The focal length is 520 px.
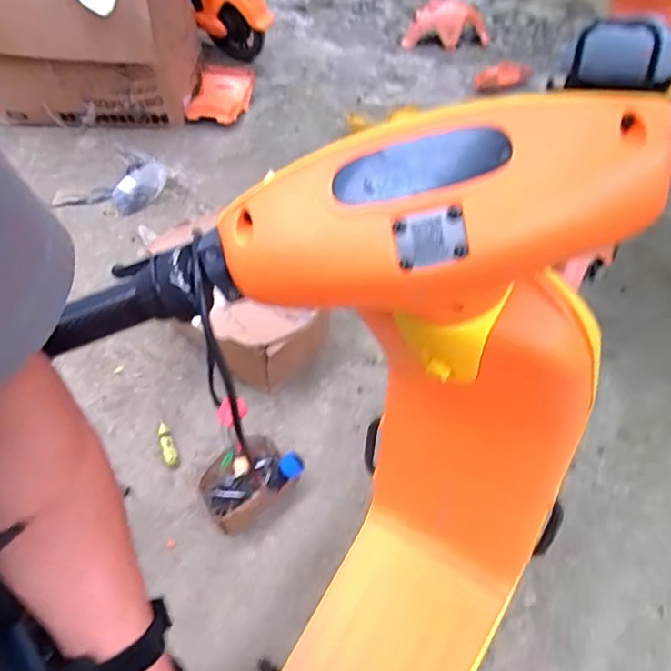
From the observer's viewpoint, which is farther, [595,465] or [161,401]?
[161,401]

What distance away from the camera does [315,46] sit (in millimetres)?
2553

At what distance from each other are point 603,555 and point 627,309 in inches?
32.03

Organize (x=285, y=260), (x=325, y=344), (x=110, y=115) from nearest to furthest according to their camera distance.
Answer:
(x=285, y=260), (x=325, y=344), (x=110, y=115)

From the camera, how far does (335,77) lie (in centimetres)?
242.0

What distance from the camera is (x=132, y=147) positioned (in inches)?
82.19

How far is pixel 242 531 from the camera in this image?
120.0 centimetres

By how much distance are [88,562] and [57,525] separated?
0.031m

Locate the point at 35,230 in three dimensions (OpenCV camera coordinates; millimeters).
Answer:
(-141, -49, 254)

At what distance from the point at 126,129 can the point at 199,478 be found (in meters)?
1.557

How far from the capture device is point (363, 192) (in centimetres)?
34.9

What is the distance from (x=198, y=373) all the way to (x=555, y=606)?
3.437 ft

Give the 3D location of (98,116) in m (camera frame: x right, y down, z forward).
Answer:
(-0.949, -0.880, 2.155)

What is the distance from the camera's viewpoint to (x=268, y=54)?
2496mm

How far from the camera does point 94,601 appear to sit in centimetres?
31.3

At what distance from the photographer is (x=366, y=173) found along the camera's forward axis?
1.147 ft

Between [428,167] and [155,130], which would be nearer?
[428,167]

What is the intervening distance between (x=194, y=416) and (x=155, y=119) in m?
1.381

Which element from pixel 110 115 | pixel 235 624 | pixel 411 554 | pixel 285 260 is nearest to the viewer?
pixel 285 260

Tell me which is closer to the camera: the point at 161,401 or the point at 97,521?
the point at 97,521

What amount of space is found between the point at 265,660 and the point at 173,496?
0.419 m

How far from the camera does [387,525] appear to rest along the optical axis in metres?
0.960

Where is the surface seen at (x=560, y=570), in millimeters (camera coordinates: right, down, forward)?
(515, 537, 1148)
